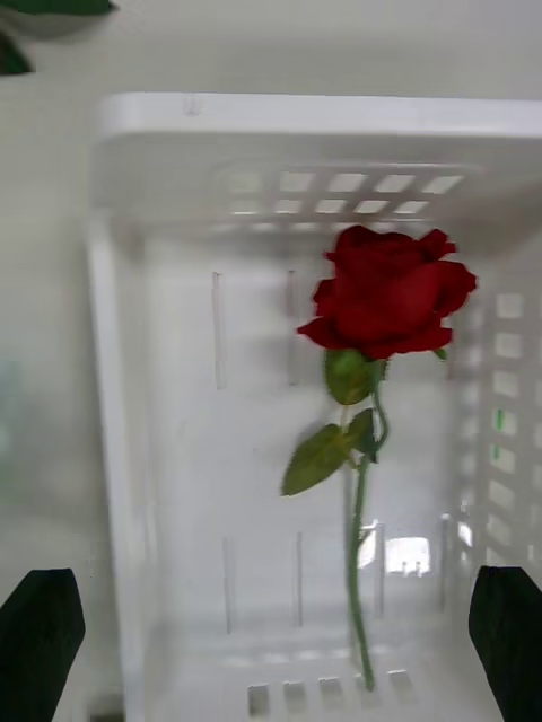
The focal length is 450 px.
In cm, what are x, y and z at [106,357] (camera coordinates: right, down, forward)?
(-9.0, -0.3, 25.1)

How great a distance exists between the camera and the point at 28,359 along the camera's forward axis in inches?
11.29

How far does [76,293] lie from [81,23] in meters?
0.161

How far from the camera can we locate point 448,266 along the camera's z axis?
22.0 cm

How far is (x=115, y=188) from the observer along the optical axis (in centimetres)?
21.9

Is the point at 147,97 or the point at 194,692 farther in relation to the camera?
the point at 194,692

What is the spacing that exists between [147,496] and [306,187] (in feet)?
0.703

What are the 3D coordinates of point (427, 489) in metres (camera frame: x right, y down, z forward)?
(0.113, 0.089, 0.310)

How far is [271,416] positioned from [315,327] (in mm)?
73

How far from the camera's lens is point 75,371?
0.952 ft

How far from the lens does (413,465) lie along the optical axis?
306 millimetres

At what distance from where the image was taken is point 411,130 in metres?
0.172

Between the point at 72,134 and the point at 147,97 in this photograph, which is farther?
the point at 72,134

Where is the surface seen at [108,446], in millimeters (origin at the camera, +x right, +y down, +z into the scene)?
(-91, 49, 257)

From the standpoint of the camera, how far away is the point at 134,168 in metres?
0.196

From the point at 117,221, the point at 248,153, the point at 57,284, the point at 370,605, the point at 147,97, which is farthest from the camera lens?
the point at 370,605

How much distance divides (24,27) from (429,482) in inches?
15.11

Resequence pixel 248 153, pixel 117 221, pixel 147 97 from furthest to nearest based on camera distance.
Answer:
1. pixel 117 221
2. pixel 248 153
3. pixel 147 97

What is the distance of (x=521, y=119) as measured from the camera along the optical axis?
0.576ft

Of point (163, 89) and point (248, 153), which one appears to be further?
point (163, 89)

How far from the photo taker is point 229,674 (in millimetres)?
310

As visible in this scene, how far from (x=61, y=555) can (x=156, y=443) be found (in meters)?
0.108

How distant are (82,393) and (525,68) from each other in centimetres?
36.1
